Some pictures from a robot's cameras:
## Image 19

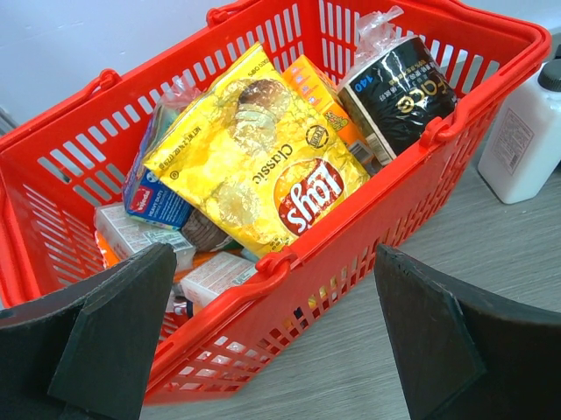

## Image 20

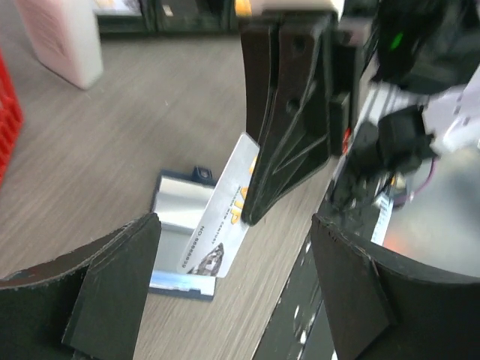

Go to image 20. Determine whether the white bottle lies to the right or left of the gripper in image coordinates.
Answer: Left.
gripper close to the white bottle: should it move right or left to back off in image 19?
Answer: Left.
